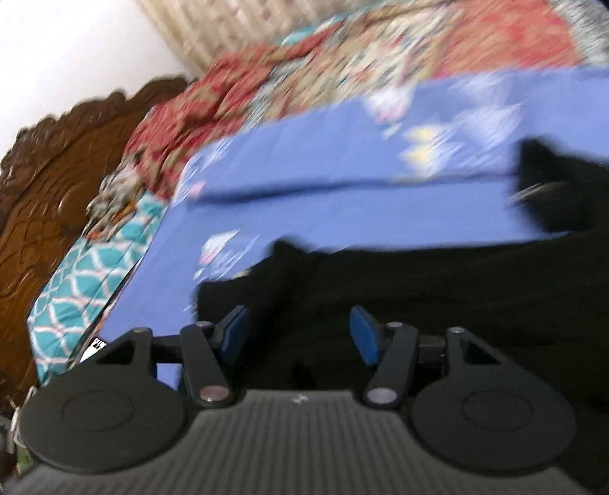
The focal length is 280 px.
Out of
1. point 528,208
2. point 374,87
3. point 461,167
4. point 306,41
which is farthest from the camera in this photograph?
point 306,41

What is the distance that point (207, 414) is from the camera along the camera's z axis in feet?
0.157

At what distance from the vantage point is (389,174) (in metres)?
0.353

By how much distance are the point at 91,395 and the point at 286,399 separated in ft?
0.150

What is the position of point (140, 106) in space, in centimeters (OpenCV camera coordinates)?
(-74.4, -64.1, 105.7)

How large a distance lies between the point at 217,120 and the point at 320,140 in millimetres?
510

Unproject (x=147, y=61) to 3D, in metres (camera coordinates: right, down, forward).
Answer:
(-0.778, -0.935, 1.075)

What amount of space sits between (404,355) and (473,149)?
0.313 metres

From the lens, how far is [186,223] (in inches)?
27.49

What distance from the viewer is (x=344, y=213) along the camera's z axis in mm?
368

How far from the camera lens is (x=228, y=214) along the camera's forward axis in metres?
0.591

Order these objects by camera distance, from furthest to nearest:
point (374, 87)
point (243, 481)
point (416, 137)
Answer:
1. point (374, 87)
2. point (416, 137)
3. point (243, 481)

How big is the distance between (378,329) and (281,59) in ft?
3.802

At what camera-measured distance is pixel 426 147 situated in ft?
1.087

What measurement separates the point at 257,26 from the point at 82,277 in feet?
4.012

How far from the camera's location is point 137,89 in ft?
3.489

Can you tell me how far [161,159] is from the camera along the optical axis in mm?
822

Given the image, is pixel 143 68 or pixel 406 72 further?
pixel 143 68

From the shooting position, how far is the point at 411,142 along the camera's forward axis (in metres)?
0.350

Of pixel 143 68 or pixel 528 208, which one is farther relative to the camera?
pixel 143 68

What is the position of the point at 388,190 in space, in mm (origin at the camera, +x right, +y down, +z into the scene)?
(115, -69, 350)

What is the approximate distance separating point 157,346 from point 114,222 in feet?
2.703

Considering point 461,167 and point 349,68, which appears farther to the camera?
point 349,68
